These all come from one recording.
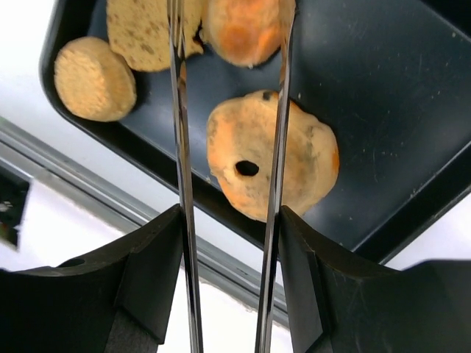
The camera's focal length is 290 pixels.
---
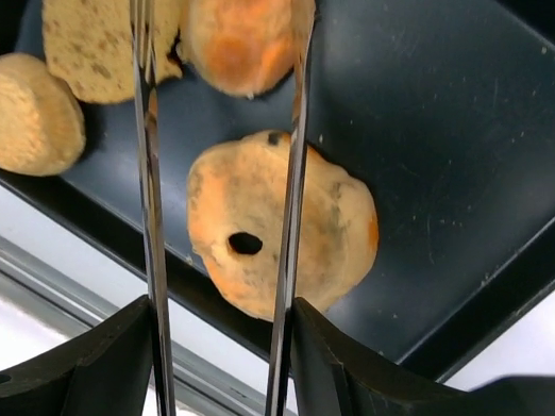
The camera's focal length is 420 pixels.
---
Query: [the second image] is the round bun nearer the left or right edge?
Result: left
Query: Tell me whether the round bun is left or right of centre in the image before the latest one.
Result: left
